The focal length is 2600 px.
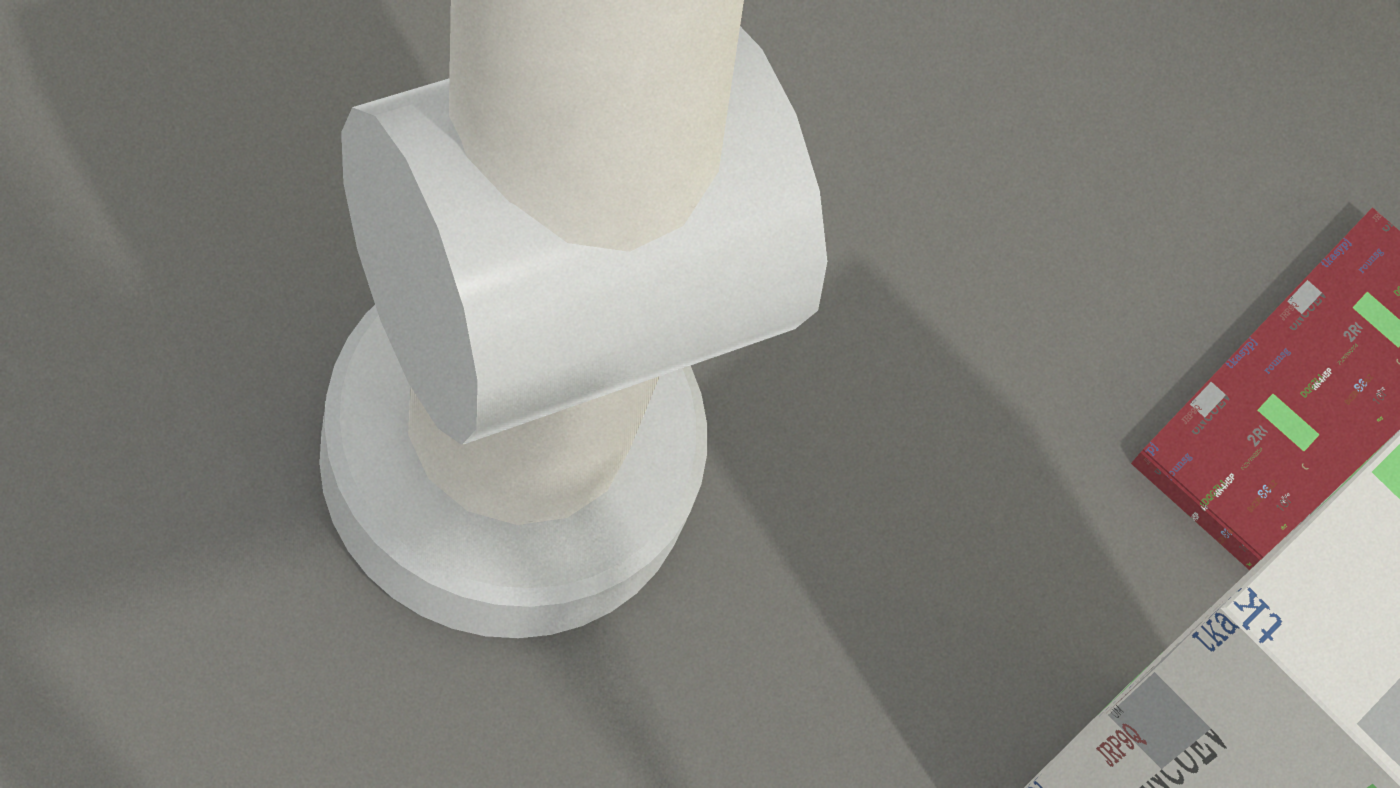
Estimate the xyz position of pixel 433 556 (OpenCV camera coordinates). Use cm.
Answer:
(-7.4, 4.5, 72.3)

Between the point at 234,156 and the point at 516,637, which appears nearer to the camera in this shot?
the point at 516,637

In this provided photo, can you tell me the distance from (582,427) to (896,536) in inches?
5.93

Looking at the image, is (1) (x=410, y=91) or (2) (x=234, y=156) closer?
(1) (x=410, y=91)

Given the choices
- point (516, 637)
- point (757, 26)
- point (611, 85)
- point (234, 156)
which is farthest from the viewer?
point (757, 26)

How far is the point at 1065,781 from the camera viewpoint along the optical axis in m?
0.686

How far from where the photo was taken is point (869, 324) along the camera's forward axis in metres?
0.819

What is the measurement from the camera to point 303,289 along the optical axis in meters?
0.788

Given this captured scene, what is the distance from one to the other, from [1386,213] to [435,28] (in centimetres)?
32.3

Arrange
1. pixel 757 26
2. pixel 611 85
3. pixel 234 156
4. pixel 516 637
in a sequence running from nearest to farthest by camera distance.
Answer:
pixel 611 85 → pixel 516 637 → pixel 234 156 → pixel 757 26

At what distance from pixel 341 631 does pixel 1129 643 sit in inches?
9.36

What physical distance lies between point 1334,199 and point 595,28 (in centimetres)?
40.9

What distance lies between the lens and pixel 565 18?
0.536 meters

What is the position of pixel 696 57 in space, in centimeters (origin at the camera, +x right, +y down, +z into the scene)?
(-0.1, -7.2, 55.5)

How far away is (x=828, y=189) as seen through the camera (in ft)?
2.746

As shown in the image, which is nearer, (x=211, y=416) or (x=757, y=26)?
(x=211, y=416)

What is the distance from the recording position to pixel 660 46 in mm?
545

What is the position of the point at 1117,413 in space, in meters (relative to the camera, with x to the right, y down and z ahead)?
(0.132, 0.006, 0.822)

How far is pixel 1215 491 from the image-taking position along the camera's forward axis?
80.6 centimetres

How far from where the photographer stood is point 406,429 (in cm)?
73.7

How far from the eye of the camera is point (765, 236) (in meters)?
0.613

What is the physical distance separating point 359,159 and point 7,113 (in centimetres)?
21.2

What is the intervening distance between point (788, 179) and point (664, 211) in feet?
0.116
